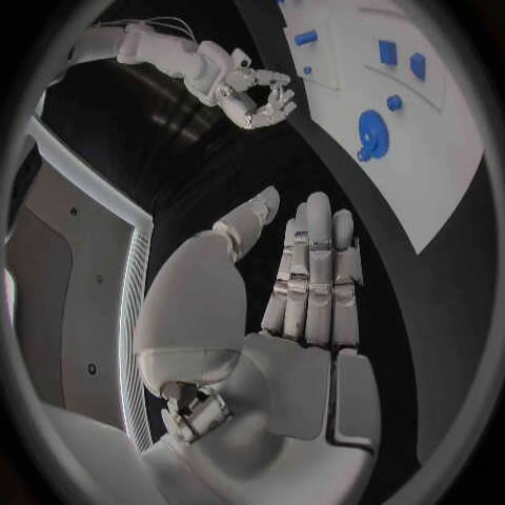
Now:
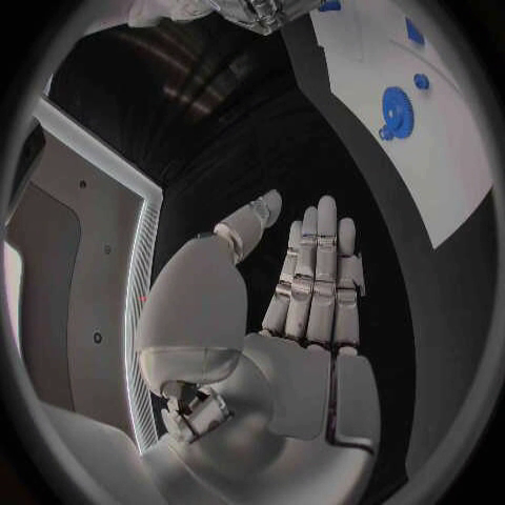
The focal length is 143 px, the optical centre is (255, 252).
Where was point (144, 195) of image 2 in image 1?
[135, 223]
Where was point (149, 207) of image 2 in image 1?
[140, 234]
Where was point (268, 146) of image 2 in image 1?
[255, 171]
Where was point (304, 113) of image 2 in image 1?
[288, 136]
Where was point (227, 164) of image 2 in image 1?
[216, 191]
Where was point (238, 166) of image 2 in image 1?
[226, 193]
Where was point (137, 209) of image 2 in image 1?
[128, 237]
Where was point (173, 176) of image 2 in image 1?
[163, 204]
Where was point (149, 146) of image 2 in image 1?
[139, 174]
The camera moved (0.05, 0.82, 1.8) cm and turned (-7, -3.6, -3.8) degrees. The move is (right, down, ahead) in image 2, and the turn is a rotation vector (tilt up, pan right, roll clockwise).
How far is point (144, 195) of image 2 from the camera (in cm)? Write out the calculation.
Match in image 1: (135, 223)
Lens distortion: too large to triangulate
Depth by eye ≈ 127.9 cm
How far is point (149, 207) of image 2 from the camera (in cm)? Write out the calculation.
Match in image 1: (140, 234)
Lens distortion: too large to triangulate
Depth by eye ≈ 131.4 cm
